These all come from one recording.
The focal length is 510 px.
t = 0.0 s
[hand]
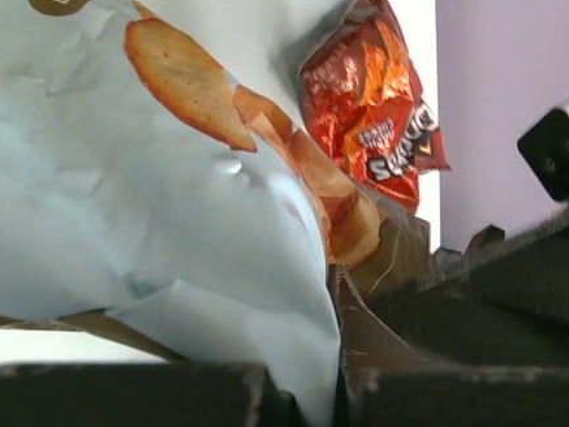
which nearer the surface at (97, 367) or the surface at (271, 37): surface at (97, 367)
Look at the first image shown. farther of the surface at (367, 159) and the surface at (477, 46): surface at (477, 46)
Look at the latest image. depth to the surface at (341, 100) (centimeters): 42.1
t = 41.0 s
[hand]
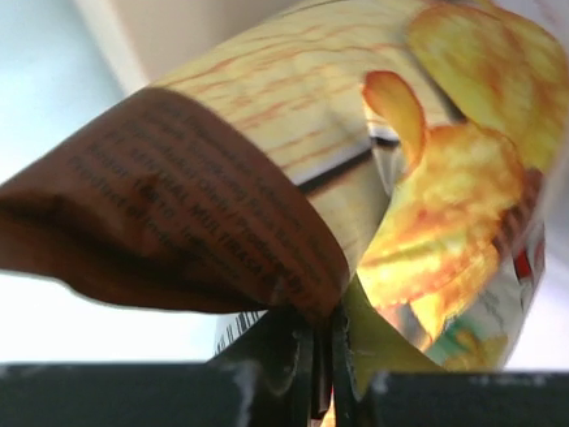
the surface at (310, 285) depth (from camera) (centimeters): 9.6
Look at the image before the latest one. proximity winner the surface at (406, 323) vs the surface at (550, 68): surface at (406, 323)
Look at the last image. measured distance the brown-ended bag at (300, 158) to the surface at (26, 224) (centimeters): 4.8
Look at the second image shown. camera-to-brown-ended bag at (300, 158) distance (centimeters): 9.9
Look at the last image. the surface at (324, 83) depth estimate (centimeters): 11.1
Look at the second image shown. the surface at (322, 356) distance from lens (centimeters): 9.5
